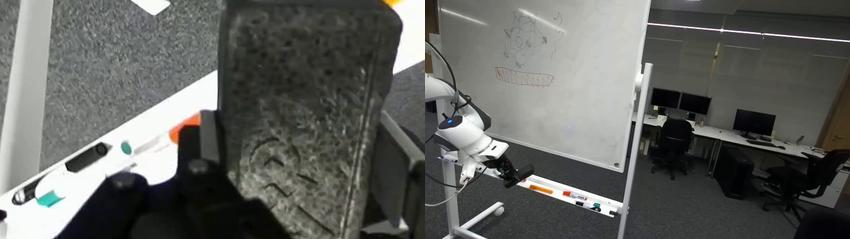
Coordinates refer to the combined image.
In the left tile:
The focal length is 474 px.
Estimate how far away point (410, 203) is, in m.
0.126
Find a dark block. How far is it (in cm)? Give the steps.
Location: (309, 68)
Opposite edges: (217, 103), (379, 120)
Apparent size = sqrt((379 - 217)^2 + (120 - 103)^2) = 163 px
Actual size: about 4.9 cm
Depth = focal length * actual size / apparent size = 474 * 4.9 / 163 = 14.2 cm
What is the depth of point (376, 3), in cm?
13.9
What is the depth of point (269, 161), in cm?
15.0
